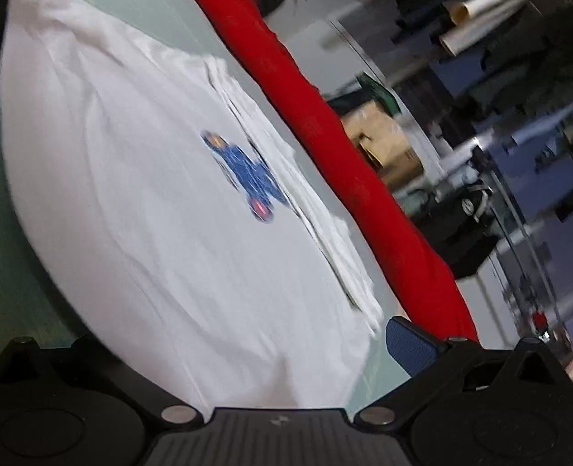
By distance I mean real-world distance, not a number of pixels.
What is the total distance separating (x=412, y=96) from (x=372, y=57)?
0.486m

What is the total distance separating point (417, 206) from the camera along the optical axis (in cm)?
205.4

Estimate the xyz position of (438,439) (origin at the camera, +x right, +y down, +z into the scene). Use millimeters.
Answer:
(27, 36, 47)

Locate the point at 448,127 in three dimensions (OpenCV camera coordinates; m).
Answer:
(1.352, -0.879, 2.467)

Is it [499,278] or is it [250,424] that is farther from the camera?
[499,278]

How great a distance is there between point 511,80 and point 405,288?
5.733 feet

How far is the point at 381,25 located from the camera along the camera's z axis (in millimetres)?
2499

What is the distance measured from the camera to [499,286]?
2391mm

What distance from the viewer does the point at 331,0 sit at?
94.60 inches

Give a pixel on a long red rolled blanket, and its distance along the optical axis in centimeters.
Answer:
(336, 146), 82.8 centimeters

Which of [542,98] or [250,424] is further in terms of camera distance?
[542,98]

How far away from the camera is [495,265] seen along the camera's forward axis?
2398mm

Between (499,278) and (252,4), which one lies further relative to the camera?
(499,278)

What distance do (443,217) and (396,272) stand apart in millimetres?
885

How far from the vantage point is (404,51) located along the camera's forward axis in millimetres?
2476

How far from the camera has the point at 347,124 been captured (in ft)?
6.553

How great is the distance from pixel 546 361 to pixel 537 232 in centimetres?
304.0

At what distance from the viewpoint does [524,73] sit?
1552 millimetres
